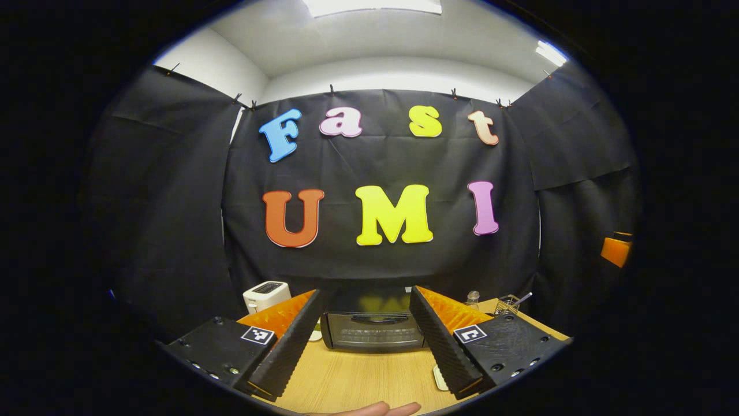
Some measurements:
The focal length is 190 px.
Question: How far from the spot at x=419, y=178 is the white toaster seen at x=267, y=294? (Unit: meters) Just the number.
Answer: 0.825

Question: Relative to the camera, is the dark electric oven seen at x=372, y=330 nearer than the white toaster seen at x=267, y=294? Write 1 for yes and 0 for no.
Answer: 1

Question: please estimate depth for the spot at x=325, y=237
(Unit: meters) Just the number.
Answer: 0.762

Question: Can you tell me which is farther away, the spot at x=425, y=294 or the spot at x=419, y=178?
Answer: spot at x=419, y=178

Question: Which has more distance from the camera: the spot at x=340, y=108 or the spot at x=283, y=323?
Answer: spot at x=340, y=108

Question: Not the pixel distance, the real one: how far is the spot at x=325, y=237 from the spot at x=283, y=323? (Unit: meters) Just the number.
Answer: 0.695

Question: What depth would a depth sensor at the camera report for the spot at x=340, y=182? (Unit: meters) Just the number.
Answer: 0.811

